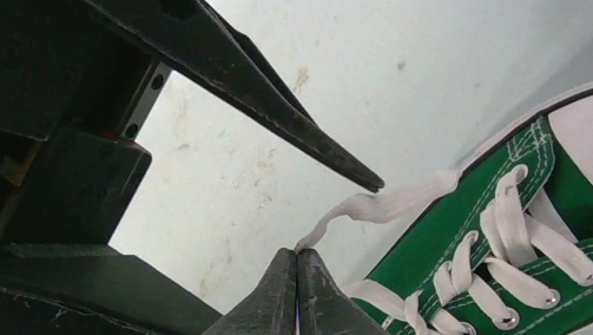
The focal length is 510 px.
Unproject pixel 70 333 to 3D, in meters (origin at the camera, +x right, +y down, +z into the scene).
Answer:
(-0.062, 0.045, 0.136)

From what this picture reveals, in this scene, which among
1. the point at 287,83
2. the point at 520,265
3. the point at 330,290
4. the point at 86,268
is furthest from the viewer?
the point at 287,83

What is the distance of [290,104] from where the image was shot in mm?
151

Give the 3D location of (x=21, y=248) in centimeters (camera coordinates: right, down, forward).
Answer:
(-8.3, 2.4, 15.1)

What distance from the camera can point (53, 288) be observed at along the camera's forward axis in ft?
0.435

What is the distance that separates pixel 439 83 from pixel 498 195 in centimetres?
9.3

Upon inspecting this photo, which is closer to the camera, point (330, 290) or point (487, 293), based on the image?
point (330, 290)

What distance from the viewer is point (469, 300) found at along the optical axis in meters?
0.202

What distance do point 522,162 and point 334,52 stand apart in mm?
149

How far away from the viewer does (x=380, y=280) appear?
255mm

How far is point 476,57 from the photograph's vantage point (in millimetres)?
269

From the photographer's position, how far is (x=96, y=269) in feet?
0.514

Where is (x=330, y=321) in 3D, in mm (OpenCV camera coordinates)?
(6, 27, 89)

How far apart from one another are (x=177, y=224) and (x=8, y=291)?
280mm

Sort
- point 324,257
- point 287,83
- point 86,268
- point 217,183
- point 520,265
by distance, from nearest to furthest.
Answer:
point 86,268
point 520,265
point 324,257
point 287,83
point 217,183

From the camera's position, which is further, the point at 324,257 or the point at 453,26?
the point at 324,257

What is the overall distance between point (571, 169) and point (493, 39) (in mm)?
93

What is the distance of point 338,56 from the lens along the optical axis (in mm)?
323

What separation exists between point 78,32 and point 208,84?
0.122 feet

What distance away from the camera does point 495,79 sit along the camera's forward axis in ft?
0.860

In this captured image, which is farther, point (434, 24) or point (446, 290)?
point (434, 24)

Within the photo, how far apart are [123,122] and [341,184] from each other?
164mm

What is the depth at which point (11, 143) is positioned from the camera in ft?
0.493
